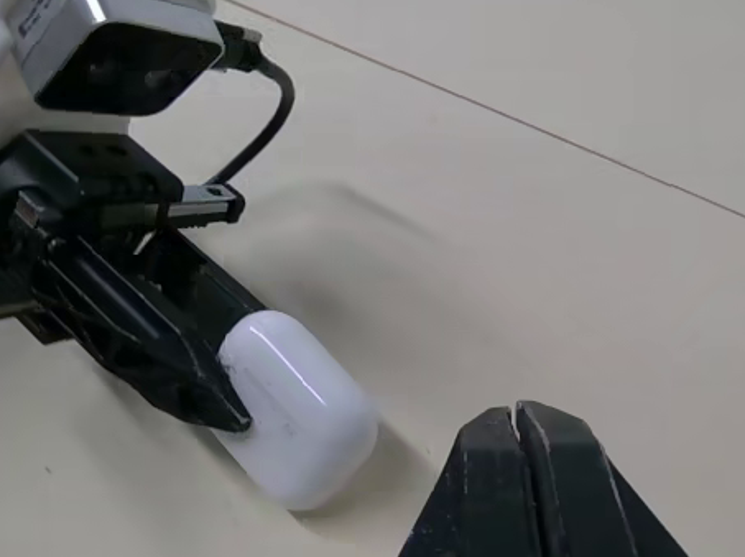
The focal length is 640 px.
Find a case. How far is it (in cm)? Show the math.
Position in the image: (300, 406)
Opposite edges: (223, 342), (349, 480)
Size in pixels = √((349 - 223)² + (480 - 342)²) = 187 px
Actual size ≈ 5.2 cm
Distance from the camera = focal length × actual size / size in pixels = 640 × 5.2 / 187 = 17.8 cm
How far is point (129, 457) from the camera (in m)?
0.213
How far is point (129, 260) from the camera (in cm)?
20.2
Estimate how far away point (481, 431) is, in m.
0.084
